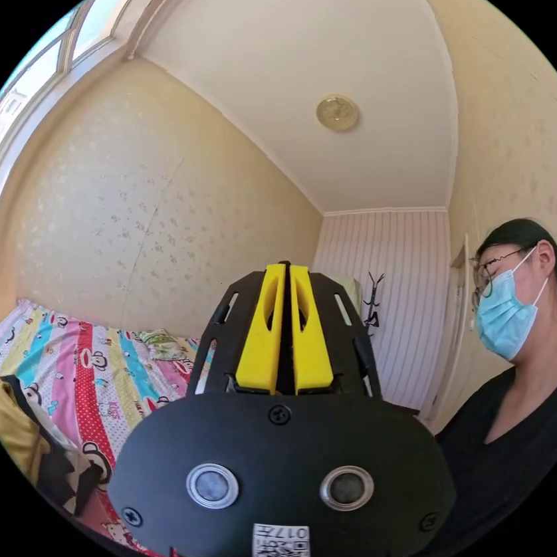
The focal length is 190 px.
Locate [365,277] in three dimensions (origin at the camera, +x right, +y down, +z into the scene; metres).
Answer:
(1.478, -0.008, 2.957)

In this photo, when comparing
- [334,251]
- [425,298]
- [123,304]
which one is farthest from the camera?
[334,251]

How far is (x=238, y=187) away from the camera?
225.0 centimetres

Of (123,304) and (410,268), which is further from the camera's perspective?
(410,268)

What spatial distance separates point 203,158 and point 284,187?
147.9 cm

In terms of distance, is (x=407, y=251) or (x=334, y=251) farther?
(x=334, y=251)

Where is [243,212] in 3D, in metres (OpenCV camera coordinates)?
(-0.475, -0.880, 2.393)

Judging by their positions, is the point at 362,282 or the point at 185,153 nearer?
the point at 185,153

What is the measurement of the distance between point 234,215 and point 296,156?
1324mm

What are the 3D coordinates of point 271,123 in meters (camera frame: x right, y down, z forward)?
(-0.121, -2.001, 1.922)

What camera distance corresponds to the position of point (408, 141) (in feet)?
4.93

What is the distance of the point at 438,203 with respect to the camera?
2.21 m

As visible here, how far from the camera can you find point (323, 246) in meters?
3.66

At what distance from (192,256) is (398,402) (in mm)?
3585

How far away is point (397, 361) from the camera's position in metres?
2.39

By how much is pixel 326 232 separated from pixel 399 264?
63.51 inches

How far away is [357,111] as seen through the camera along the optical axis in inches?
55.98

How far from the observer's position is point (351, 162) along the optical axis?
2.23 m

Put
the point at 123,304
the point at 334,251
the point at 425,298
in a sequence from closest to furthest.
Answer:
1. the point at 123,304
2. the point at 425,298
3. the point at 334,251

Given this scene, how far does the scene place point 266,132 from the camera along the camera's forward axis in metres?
2.10

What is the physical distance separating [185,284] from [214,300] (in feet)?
1.41

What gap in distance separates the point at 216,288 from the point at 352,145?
2540 millimetres

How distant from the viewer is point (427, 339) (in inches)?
86.17
